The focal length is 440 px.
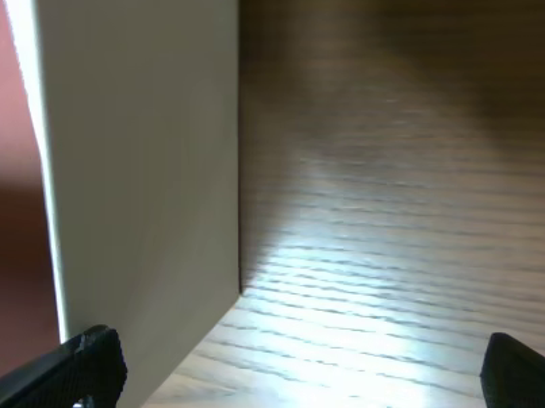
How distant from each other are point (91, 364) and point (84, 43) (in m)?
0.06

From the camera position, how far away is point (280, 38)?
15.5 centimetres

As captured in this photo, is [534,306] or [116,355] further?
[534,306]

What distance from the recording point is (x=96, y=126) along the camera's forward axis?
94 mm

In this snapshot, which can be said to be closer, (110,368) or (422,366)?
(110,368)

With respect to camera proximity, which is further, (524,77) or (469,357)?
(469,357)

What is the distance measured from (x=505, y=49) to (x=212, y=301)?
0.422 feet

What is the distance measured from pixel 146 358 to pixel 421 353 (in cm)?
10.1

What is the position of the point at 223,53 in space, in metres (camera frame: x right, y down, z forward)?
(-0.016, -0.050, 0.146)

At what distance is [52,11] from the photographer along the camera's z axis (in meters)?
0.08

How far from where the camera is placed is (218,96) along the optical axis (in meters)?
0.15

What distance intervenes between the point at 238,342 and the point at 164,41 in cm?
12.5

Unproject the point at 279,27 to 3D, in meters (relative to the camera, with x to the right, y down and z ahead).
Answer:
(0.003, -0.062, 0.155)

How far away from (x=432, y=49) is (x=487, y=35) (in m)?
0.02

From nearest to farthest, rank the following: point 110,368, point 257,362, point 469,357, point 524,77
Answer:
point 110,368 → point 524,77 → point 469,357 → point 257,362

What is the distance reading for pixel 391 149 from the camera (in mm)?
152

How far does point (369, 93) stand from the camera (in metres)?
0.15

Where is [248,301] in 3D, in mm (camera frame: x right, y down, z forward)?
(-10, 40, 181)

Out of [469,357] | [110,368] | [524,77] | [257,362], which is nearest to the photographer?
[110,368]

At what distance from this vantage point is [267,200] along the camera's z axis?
0.17m

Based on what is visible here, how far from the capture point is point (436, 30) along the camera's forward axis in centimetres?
13.9

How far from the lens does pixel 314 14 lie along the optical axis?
0.15m

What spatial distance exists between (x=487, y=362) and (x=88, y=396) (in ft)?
0.27
